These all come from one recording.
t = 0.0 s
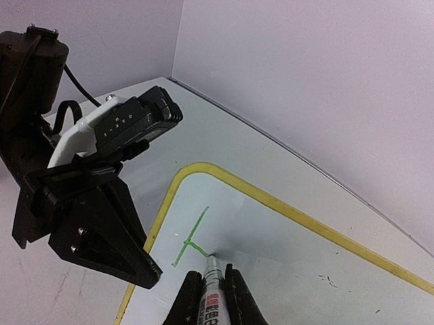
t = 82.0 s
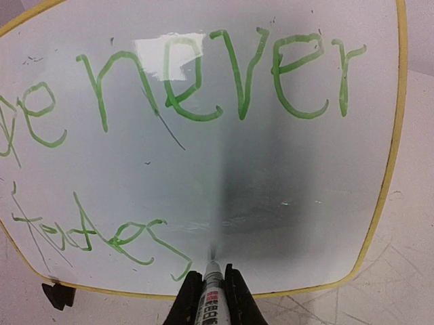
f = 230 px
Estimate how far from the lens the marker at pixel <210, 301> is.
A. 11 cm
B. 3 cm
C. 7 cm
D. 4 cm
C. 7 cm
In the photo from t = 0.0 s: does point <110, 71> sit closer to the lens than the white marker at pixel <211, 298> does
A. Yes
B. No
B. No
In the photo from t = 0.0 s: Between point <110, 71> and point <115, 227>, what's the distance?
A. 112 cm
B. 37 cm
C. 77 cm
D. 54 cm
D. 54 cm
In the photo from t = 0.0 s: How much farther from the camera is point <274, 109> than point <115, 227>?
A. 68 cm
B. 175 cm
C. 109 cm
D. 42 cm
D. 42 cm
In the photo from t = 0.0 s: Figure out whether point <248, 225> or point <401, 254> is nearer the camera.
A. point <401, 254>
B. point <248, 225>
B. point <248, 225>
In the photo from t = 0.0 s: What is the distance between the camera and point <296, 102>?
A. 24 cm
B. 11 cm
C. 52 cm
C. 52 cm
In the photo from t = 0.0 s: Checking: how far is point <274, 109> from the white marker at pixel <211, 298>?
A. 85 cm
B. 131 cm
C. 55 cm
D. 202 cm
C. 55 cm
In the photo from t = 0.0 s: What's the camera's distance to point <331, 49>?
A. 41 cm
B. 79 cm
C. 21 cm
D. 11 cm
A. 41 cm
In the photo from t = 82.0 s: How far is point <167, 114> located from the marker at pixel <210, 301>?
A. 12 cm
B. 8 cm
B. 8 cm
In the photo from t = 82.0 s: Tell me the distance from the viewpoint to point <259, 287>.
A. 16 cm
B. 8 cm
A. 16 cm
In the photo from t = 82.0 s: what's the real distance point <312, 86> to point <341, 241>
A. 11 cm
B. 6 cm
A. 11 cm
